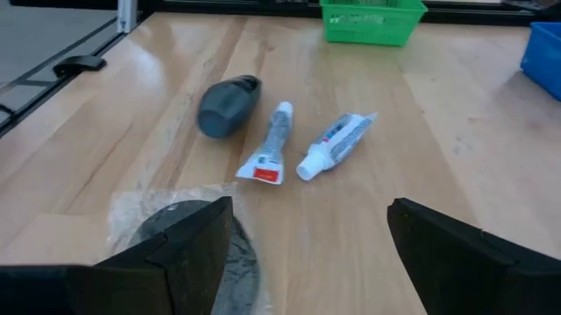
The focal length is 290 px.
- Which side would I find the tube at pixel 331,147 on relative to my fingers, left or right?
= right
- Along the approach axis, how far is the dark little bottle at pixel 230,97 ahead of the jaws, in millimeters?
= 160
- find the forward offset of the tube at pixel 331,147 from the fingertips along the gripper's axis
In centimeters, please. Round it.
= 13
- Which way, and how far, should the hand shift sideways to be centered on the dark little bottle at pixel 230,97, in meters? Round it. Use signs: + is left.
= +0.06
